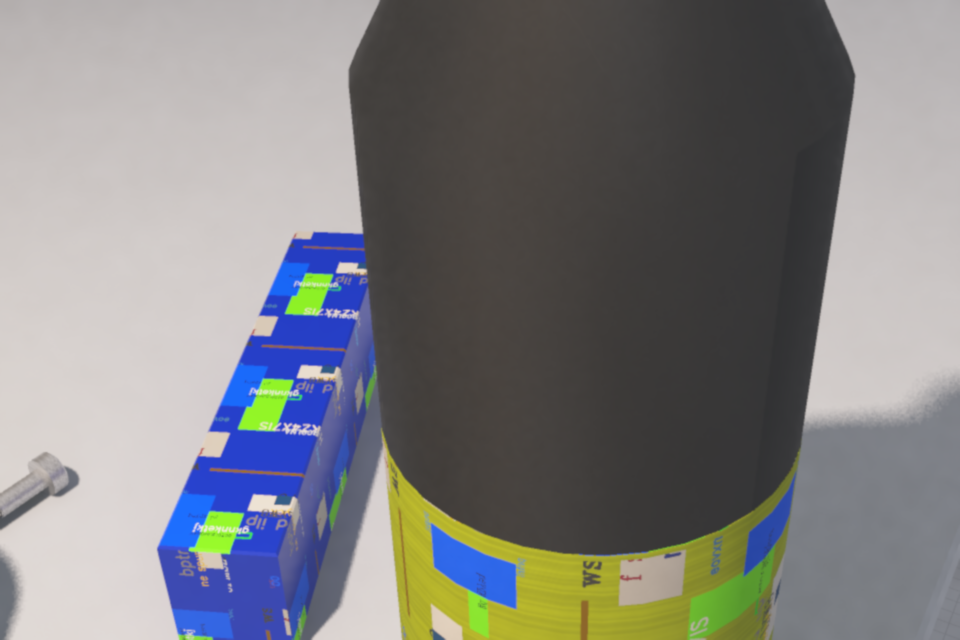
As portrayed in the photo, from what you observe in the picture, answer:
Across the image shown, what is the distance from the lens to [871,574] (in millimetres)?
441

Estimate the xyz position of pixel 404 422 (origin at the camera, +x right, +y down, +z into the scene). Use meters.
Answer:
(-0.014, 0.019, 0.248)

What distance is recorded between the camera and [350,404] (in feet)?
1.59

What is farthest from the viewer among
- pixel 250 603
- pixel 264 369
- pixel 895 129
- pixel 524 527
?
pixel 895 129

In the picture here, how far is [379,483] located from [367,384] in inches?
1.88

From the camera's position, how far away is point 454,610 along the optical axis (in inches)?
10.44

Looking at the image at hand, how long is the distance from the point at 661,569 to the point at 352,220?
41.3cm

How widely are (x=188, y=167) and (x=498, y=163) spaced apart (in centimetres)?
51.2

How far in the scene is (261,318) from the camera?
1.610 feet

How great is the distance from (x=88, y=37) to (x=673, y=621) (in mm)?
677

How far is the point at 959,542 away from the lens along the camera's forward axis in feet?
1.49

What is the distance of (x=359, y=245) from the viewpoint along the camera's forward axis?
530 millimetres

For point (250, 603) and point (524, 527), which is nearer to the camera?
point (524, 527)

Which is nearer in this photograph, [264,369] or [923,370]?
[264,369]

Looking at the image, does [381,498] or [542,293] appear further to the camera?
[381,498]

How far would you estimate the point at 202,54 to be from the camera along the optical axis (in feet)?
2.61

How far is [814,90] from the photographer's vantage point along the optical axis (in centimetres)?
20.6

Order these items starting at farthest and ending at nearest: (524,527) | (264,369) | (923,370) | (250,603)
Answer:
(923,370) > (264,369) > (250,603) > (524,527)

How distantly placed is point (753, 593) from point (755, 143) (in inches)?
4.22

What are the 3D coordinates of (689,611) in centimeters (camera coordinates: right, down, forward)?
(4.1, 5.7, 25.4)

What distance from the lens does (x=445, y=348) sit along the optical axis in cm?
22.5

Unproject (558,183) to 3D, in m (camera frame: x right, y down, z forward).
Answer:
(0.012, -0.020, 0.196)

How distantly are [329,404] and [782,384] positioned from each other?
24.2cm
